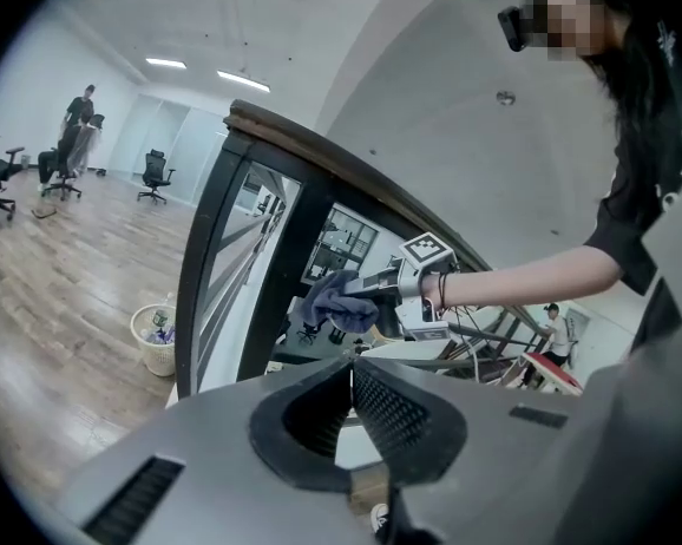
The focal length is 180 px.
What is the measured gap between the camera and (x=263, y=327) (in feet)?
1.202

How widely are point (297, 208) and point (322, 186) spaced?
0.192 feet

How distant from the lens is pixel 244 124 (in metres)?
0.215

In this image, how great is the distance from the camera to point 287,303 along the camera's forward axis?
361 millimetres

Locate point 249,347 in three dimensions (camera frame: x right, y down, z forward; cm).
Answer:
(-21.3, 17.4, 37.6)

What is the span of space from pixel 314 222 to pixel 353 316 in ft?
0.630

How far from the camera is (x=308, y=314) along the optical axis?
329mm

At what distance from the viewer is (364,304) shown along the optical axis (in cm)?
32.7

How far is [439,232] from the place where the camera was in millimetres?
404

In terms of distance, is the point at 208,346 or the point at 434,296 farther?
the point at 208,346

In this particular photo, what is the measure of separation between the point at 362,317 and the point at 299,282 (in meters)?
0.143

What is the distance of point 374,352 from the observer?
3072 mm

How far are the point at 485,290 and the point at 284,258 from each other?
36.0 centimetres

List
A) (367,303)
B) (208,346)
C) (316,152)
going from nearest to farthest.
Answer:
(316,152)
(367,303)
(208,346)

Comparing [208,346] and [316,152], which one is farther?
[208,346]

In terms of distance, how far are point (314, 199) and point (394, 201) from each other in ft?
0.531

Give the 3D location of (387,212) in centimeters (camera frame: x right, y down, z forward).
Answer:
(9.7, -12.5, 35.3)

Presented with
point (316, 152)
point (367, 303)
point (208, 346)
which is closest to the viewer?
point (316, 152)

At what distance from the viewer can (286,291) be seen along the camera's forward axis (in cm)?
35.2

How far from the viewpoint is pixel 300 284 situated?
1.163ft

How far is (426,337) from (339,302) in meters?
0.166

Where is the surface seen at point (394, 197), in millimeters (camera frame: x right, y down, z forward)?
(108, -153, 336)

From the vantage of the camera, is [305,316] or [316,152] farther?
[305,316]
